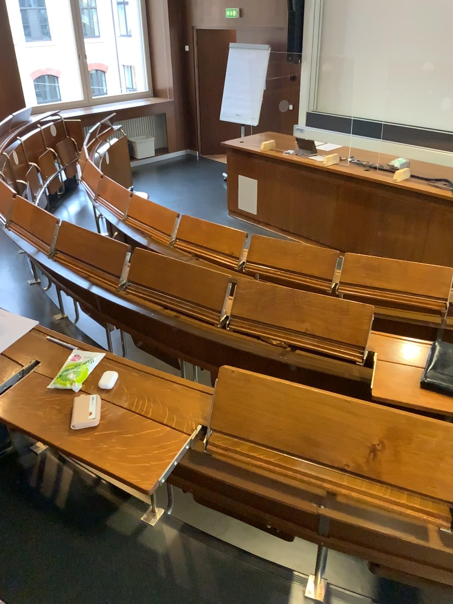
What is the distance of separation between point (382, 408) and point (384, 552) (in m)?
0.61

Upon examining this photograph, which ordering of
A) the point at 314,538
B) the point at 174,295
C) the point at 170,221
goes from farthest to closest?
the point at 170,221, the point at 174,295, the point at 314,538

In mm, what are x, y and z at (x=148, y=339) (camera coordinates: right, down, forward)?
(-430, 248, 2814)

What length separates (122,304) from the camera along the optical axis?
253cm

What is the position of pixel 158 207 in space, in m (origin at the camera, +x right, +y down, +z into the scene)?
(-0.46, -0.59, 3.41)

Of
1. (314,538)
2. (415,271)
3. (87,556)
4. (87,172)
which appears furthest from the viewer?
(87,172)

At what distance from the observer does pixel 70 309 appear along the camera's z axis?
11.7ft

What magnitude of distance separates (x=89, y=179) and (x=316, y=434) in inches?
142

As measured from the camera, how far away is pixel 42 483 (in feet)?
6.82

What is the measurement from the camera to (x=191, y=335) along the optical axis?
242 centimetres

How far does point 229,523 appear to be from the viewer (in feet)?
7.03

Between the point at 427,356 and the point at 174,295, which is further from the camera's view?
the point at 174,295

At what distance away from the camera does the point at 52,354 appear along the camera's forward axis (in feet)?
5.14

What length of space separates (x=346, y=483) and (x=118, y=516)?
44.8 inches

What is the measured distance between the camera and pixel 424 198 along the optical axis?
14.9 ft

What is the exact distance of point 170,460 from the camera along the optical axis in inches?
47.3

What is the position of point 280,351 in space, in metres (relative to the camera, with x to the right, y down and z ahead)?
(0.23, 0.24, 2.11)

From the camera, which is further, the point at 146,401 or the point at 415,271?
the point at 415,271

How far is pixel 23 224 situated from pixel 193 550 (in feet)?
6.86

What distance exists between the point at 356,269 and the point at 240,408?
1.64m

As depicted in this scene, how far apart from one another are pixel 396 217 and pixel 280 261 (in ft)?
7.90

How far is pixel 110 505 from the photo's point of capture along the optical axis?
198 centimetres

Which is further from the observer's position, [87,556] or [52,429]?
[87,556]
